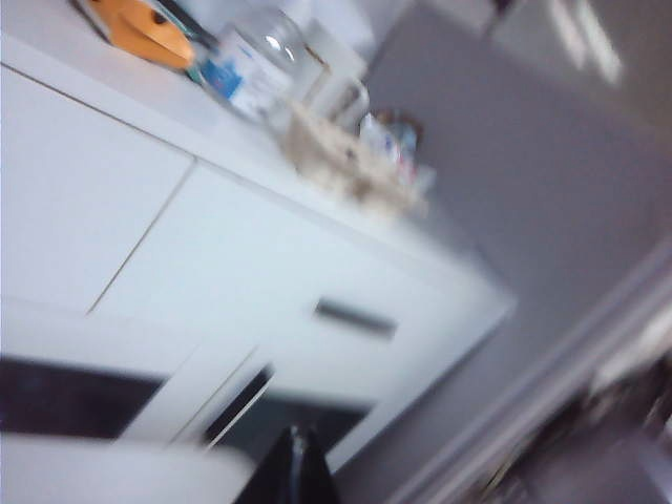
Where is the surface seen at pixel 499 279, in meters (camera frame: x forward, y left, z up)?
(0.833, -0.269, -0.047)

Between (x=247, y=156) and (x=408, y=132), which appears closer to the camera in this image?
(x=247, y=156)

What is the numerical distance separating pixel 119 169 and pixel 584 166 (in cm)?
69.7

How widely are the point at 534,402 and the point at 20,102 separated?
74.8 centimetres

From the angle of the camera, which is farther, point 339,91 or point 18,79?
point 339,91

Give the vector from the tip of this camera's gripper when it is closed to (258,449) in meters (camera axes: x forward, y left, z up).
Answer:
(0.673, 0.129, -0.278)

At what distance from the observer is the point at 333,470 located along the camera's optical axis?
94.0cm

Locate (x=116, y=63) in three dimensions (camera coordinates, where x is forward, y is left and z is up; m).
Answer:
(0.379, 0.181, 0.150)

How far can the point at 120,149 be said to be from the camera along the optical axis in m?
0.366

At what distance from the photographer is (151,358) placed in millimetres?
531

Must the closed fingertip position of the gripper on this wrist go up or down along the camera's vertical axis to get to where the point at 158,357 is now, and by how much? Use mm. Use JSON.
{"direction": "down", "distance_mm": 79}

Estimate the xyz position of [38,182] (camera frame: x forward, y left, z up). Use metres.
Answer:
(0.357, 0.229, 0.053)

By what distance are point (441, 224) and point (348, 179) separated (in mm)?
385

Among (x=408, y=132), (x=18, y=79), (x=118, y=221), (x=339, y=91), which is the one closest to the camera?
(x=18, y=79)

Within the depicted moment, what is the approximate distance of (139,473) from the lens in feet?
1.654

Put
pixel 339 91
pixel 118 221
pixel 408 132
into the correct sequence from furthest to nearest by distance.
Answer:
pixel 408 132, pixel 339 91, pixel 118 221

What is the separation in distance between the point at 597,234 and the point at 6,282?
0.754 metres

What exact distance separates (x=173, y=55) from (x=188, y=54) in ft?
0.048

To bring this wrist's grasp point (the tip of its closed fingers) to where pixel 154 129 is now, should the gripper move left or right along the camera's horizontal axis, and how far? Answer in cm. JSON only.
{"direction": "left", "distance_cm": 13.6}

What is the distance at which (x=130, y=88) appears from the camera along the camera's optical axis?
36.1cm

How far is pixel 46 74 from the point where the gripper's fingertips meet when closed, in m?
0.327

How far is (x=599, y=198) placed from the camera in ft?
2.460

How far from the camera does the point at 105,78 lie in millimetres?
344

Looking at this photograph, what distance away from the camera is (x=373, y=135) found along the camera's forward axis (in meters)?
0.745

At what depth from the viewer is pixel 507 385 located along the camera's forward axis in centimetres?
78.3

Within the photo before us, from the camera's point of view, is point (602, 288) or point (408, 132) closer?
point (602, 288)

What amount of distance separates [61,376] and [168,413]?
0.152 meters
